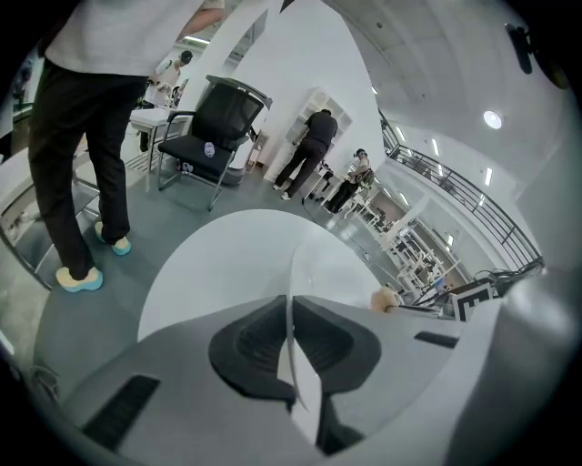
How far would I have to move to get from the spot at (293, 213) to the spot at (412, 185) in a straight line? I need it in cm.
478.1 cm
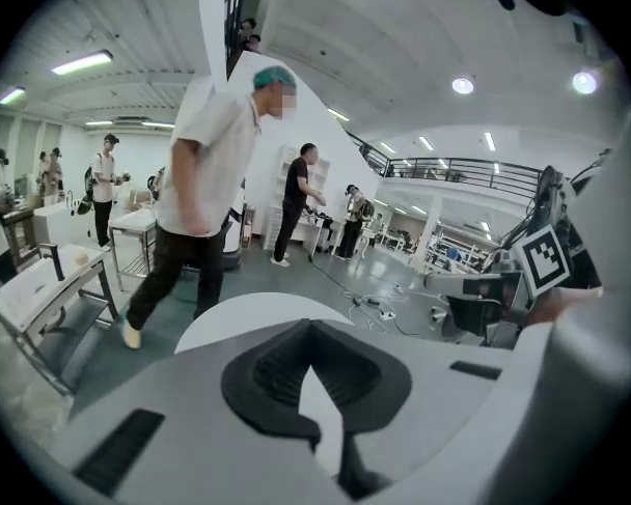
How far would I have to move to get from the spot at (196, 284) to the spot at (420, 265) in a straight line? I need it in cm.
532.9 cm
